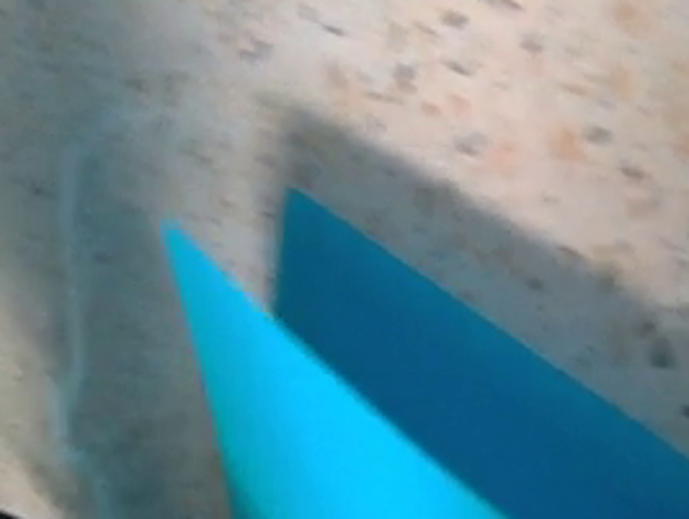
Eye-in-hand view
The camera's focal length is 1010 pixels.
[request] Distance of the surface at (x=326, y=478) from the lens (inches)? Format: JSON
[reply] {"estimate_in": 5.5}
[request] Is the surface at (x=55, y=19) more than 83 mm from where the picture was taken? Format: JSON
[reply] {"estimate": true}
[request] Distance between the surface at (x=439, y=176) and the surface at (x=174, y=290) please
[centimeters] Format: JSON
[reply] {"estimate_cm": 7.3}
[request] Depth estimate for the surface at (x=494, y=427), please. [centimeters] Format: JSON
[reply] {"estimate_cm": 11.4}
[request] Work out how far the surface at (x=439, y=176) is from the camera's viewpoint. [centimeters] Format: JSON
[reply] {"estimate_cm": 11.6}
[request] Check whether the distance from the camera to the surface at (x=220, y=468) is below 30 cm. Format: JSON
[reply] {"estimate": true}
